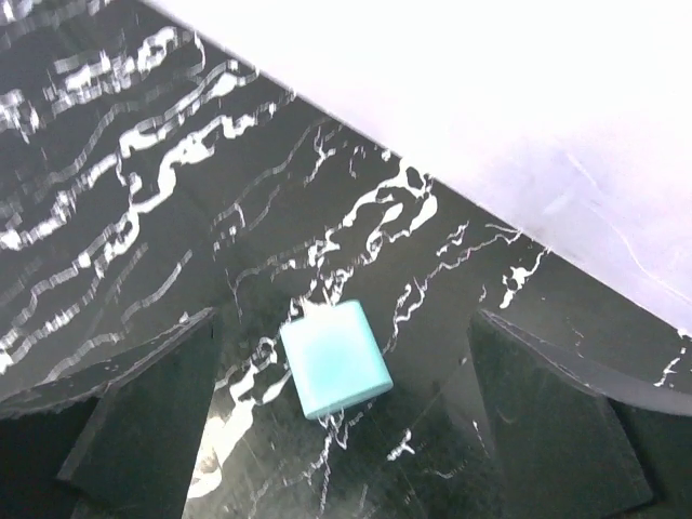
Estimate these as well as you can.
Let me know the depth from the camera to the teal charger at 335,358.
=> 19.3 centimeters
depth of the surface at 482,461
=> 19.4 centimeters
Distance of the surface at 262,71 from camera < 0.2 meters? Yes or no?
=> No
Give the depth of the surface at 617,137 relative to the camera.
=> 15.7 centimeters
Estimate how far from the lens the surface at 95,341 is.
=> 23.5 centimeters
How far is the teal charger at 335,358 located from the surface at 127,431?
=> 11.5 centimeters
